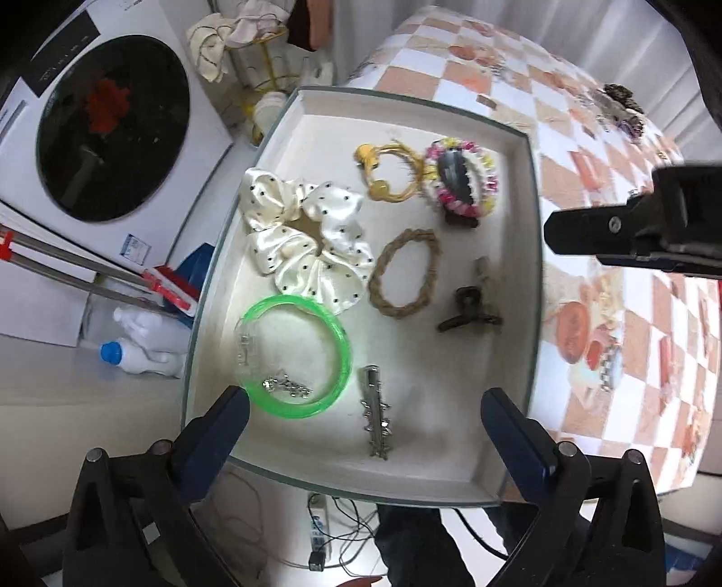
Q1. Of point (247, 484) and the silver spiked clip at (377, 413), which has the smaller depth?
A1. The silver spiked clip at (377, 413).

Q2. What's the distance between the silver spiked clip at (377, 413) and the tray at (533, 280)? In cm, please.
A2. 13.6 centimeters.

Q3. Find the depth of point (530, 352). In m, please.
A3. 0.151 meters.

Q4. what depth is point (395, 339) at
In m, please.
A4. 0.179 meters.

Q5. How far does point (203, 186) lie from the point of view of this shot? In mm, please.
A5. 804 millimeters.

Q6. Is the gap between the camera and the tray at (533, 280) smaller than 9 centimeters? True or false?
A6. False.

